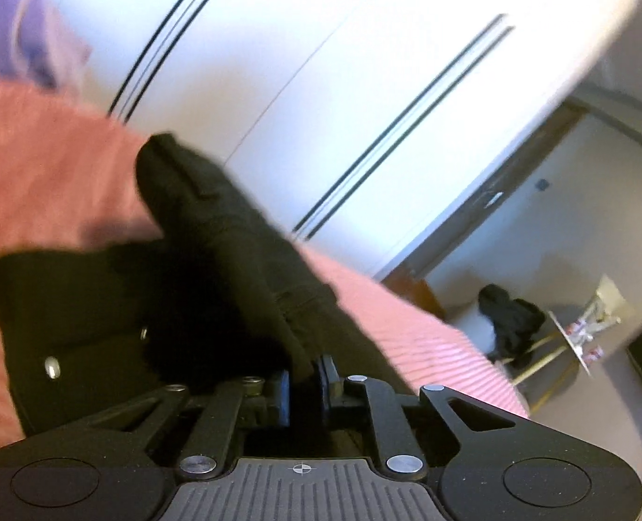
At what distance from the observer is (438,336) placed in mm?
625

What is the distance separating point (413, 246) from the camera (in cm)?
153.4

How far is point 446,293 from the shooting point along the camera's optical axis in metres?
2.45

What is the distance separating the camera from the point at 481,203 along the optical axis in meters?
2.53

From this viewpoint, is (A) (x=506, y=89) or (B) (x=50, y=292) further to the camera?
(A) (x=506, y=89)

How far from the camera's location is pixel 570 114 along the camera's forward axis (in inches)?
85.37

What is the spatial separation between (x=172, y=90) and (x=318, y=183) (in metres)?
0.60

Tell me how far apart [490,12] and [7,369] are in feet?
4.87

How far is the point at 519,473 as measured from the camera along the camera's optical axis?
51mm

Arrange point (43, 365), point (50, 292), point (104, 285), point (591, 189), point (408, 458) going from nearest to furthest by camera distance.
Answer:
1. point (408, 458)
2. point (43, 365)
3. point (50, 292)
4. point (104, 285)
5. point (591, 189)

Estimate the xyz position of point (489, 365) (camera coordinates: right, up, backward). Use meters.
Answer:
(0.410, -0.246, -0.749)

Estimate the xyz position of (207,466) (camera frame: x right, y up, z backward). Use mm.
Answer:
(-22, -40, -57)

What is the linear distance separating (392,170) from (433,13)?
0.62 metres

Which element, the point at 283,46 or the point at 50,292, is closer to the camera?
the point at 50,292

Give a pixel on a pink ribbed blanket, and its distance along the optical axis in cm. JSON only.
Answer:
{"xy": [19, 166], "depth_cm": 20.0}

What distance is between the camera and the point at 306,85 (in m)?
1.02

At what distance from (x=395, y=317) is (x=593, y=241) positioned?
2045 millimetres

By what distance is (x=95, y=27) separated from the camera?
2.258 feet
